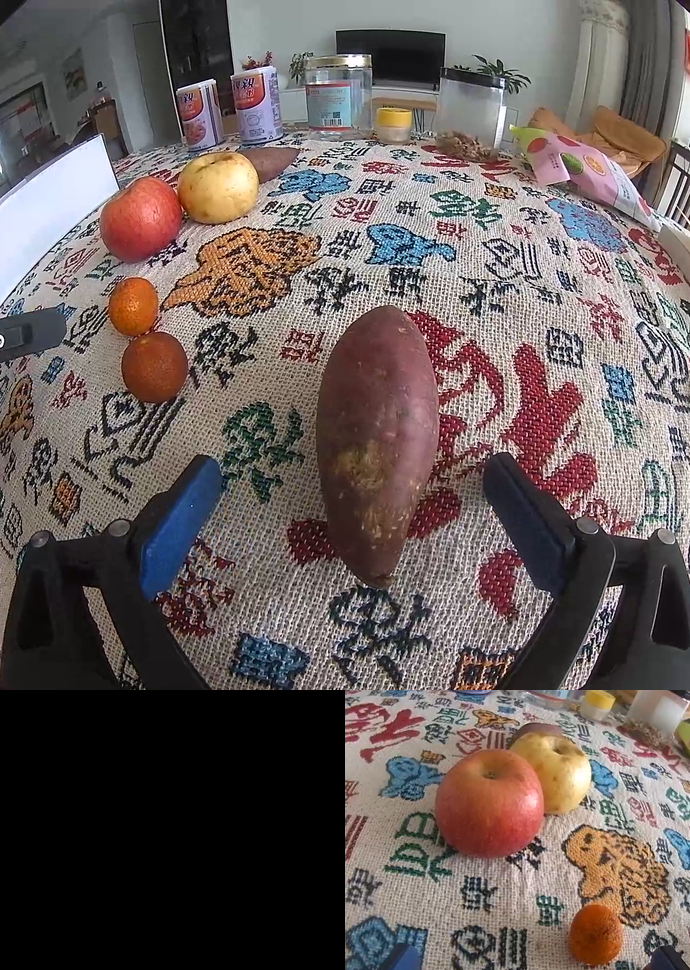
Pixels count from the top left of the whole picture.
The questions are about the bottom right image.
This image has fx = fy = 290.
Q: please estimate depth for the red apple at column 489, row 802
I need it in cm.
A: ~14.5 centimeters
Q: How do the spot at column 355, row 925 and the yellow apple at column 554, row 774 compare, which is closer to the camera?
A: the spot at column 355, row 925
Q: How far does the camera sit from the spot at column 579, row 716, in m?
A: ~0.420 meters
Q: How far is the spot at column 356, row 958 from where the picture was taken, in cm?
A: ~11.8 centimeters
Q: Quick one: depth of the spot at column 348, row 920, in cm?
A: ~13.0 centimeters
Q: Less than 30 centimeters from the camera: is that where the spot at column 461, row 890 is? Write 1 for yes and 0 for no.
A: 1
